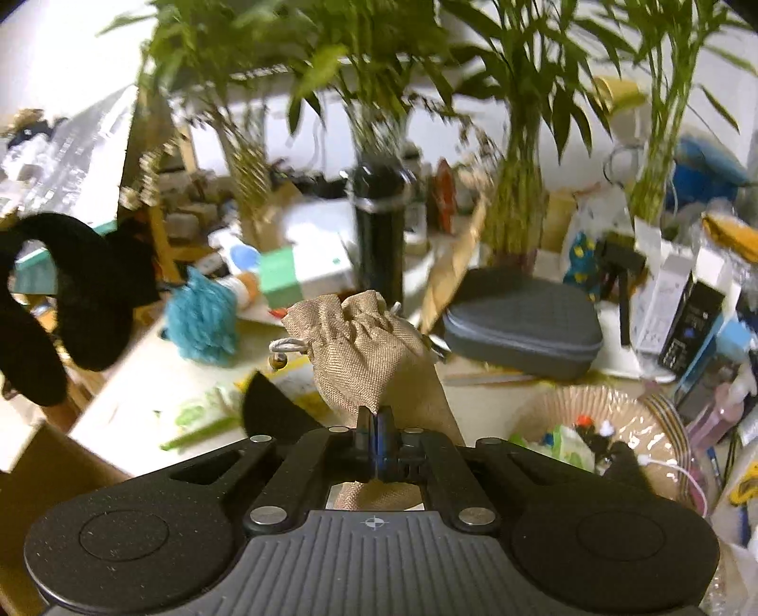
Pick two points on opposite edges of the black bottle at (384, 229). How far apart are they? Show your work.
True size ~ 5.8 cm
Edges: (356, 228), (404, 230)
Apparent size = sqrt((404 - 356)**2 + (230 - 228)**2) = 48 px
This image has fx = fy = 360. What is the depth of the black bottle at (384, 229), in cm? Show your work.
Distance from the camera = focal length * true size / apparent size = 360 * 5.8 / 48 = 43.5 cm
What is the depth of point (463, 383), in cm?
44.0
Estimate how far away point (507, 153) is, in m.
0.469
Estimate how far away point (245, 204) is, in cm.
61.5
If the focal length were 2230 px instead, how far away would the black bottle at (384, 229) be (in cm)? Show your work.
Distance from the camera = focal length * true size / apparent size = 2230 * 5.8 / 48 = 269.5 cm
